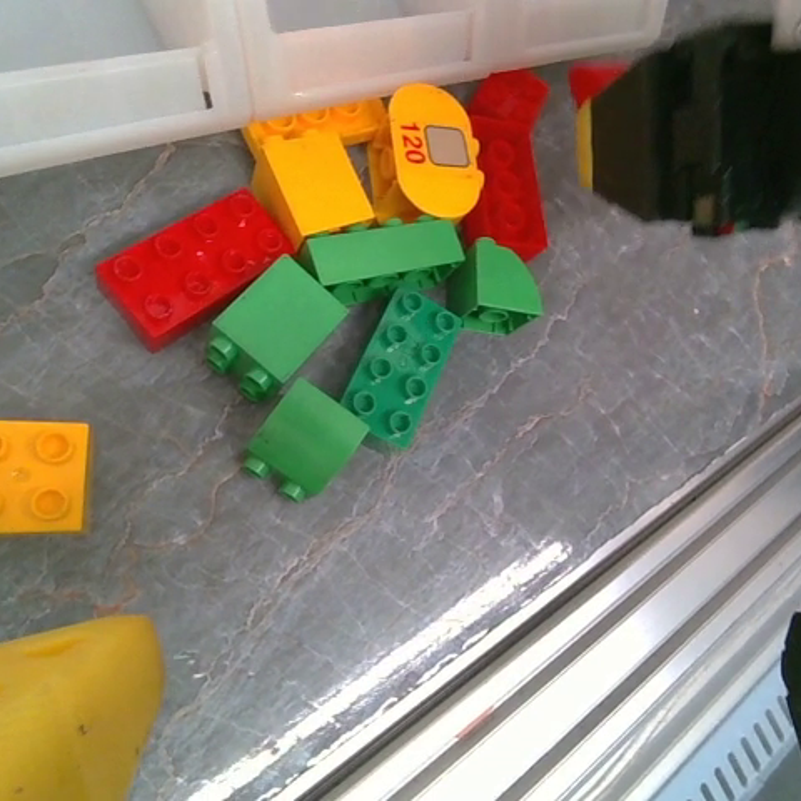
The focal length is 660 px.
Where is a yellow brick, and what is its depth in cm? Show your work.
Position in the image: (20, 479)
Edge pixels: (18, 421), (18, 533)
Size in the image = 533 - 421 = 112 px
Real size ≈ 3.1 cm
Distance = focal length · real size / size in the image = 660 · 3.1 / 112 = 18.3 cm
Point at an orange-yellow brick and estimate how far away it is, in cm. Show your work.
Position in the image: (354, 124)
Edge pixels: (247, 145), (385, 117)
Size in the image = √((385 - 247)² + (145 - 117)²) = 141 px
Real size ≈ 6.2 cm
Distance = focal length · real size / size in the image = 660 · 6.2 / 141 = 29.0 cm
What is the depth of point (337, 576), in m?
0.253
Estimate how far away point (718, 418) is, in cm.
36.0
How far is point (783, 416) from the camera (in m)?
0.383
